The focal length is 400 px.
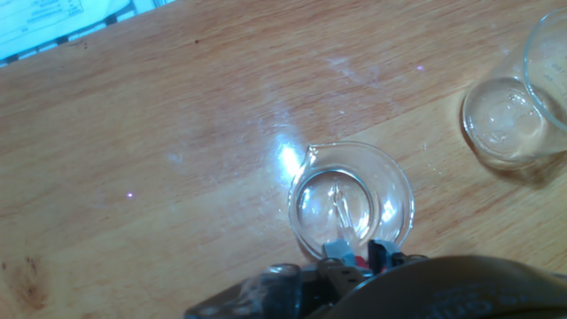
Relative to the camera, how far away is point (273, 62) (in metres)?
0.333

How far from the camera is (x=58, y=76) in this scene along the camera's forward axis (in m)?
0.335

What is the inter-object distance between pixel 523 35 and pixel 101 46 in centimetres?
35.1

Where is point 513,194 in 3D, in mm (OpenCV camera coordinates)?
(173, 25, 311)

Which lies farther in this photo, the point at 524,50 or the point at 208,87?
the point at 208,87

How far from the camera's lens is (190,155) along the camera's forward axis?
32.2 centimetres

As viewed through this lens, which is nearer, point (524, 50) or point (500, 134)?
point (524, 50)

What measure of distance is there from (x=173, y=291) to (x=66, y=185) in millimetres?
121

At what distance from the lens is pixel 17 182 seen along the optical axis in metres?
0.321

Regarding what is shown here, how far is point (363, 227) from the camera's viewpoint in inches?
12.05

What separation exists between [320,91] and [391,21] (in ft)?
0.278

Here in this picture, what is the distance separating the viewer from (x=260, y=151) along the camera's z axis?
321 millimetres

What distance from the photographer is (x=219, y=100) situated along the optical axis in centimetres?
32.9

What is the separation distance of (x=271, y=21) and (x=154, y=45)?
100 mm

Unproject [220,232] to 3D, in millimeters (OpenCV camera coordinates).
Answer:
(-54, 55, 312)

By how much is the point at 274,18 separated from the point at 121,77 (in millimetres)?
136

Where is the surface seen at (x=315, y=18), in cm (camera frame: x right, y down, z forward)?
(2.2, -12.1, 33.9)

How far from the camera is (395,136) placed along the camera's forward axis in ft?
1.052

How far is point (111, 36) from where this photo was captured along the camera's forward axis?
34.0cm

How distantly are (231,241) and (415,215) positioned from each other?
0.143 metres
